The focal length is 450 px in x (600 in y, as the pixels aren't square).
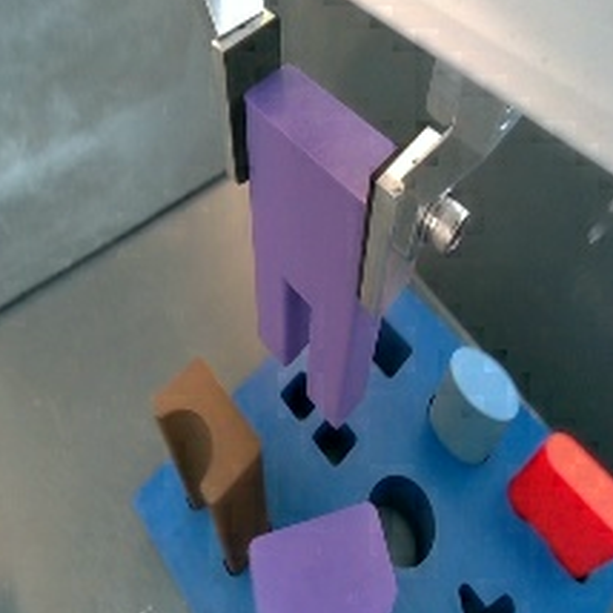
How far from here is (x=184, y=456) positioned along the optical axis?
228mm

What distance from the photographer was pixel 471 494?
29.0 centimetres

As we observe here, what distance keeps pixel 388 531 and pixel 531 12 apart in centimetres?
29.5

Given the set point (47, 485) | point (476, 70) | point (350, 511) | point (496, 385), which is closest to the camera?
point (476, 70)

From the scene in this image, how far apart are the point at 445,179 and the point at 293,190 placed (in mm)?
49

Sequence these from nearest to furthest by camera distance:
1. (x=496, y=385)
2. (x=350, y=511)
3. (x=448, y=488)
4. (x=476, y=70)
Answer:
(x=476, y=70)
(x=350, y=511)
(x=496, y=385)
(x=448, y=488)

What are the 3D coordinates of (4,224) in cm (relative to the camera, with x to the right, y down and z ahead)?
(-27.3, -5.5, 39.1)

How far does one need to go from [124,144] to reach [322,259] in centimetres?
36.1

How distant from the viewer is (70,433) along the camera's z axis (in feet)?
1.141

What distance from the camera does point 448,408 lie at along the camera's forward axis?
0.933 ft

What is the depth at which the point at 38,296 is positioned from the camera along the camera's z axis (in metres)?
0.404

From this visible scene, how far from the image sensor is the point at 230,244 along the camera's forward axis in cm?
44.0

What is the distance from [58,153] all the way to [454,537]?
1.345ft

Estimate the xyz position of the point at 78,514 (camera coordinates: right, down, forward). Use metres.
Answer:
(-0.167, 0.114, 0.321)

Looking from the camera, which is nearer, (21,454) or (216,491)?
(216,491)

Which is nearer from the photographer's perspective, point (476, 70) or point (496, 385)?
point (476, 70)

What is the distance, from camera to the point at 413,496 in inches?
11.82

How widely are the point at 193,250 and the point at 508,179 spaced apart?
0.282m

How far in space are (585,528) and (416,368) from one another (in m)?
0.123

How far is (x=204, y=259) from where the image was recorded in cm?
43.1

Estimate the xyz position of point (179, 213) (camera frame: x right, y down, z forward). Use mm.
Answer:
(-132, -72, 457)

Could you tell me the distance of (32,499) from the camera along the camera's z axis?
0.324 meters

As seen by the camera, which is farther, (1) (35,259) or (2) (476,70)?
(1) (35,259)
